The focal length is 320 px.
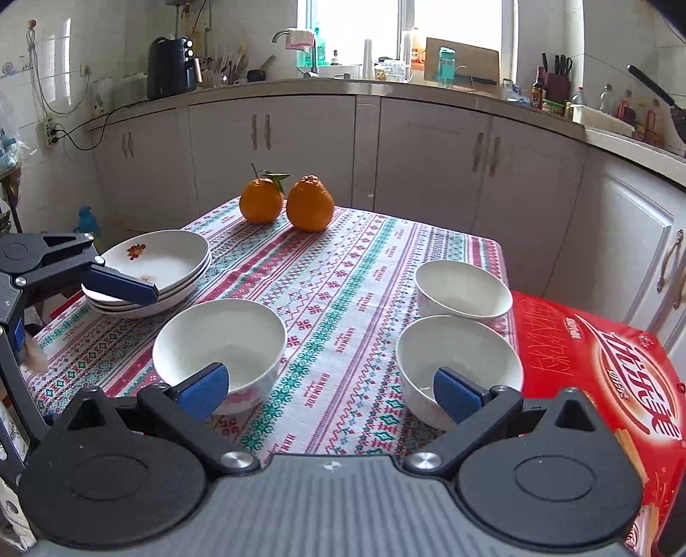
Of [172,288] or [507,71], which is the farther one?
[507,71]

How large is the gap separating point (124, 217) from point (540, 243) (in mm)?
2155

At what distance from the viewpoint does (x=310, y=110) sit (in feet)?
3.365

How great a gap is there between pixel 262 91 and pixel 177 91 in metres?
0.508

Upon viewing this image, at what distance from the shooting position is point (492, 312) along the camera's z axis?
321 millimetres

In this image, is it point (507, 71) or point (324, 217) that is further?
point (507, 71)

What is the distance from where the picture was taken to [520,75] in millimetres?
1037

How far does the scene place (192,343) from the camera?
271 millimetres

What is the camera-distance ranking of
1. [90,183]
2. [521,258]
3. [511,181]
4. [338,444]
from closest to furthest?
1. [338,444]
2. [511,181]
3. [521,258]
4. [90,183]

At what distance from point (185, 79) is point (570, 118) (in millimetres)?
1700

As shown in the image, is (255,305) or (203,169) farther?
(203,169)

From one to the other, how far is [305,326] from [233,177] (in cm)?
114.4

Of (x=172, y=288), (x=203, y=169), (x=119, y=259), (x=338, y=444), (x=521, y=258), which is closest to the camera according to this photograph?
(x=338, y=444)

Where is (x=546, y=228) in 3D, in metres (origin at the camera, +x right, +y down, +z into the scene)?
(0.798, -0.247, 0.978)

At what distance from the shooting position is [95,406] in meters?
0.072

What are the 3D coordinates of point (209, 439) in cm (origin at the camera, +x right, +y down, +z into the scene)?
(-2.8, 3.3, 6.4)

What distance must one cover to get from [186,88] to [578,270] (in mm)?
1774

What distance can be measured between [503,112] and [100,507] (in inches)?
45.25

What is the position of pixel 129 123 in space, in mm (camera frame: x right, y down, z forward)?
(-1052, -887, 1236)

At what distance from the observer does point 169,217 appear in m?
1.508

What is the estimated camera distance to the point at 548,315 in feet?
1.242

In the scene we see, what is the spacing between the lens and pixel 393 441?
9.09 inches

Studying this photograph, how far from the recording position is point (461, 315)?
0.918 feet
